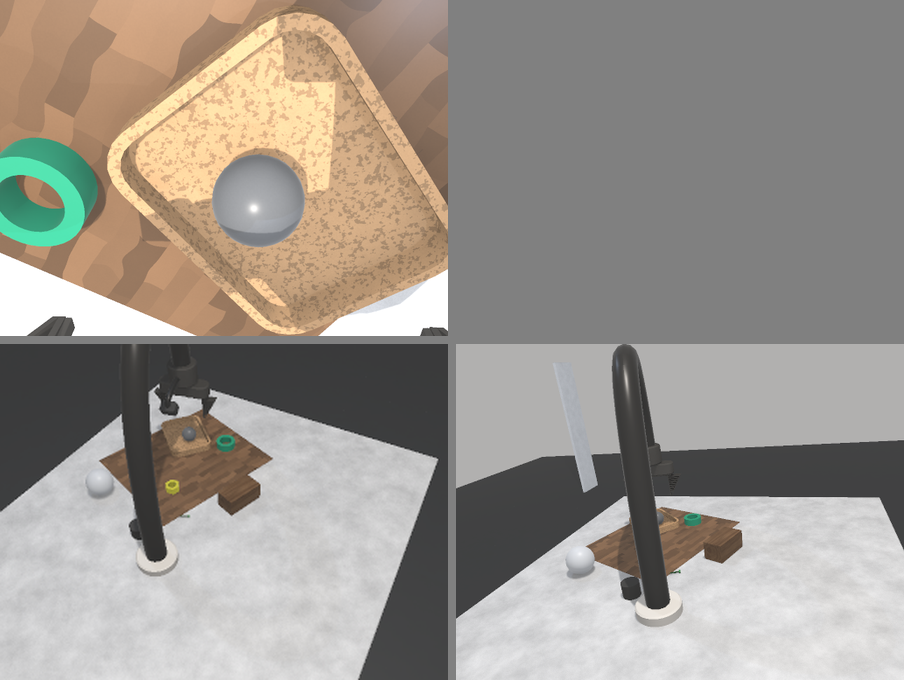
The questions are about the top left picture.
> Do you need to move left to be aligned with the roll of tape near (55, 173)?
yes
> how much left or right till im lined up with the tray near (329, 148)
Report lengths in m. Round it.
About 0.04 m to the right, I think.
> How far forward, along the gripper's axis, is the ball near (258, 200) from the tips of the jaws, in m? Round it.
Close to 0.06 m.
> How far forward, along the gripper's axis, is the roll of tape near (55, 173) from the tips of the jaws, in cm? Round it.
Still 8 cm.
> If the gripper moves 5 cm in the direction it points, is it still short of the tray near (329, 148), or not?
yes
